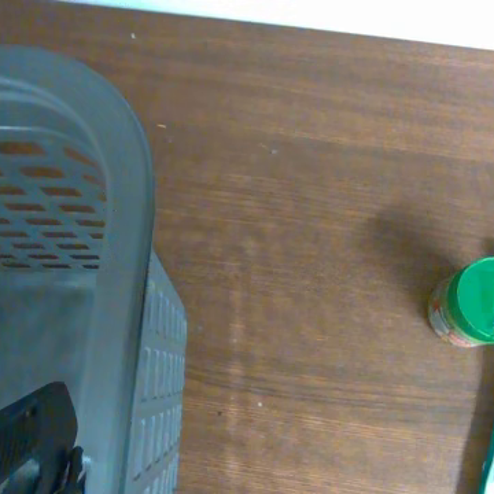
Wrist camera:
(1) How far is the jar beyond where the jaws currently end, along the gripper axis?
Options: 11.7 centimetres | 3.0 centimetres | 6.0 centimetres | 23.0 centimetres
Solution: 23.0 centimetres
(2) How far should I advance the hand so its fingertips are level with the grey basket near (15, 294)?
Options: 118.2 centimetres | 45.4 centimetres | 73.2 centimetres | 28.1 centimetres
Solution: 28.1 centimetres
(3) Where's the jar relative to the claw, left or right?
Options: right | left
Solution: right
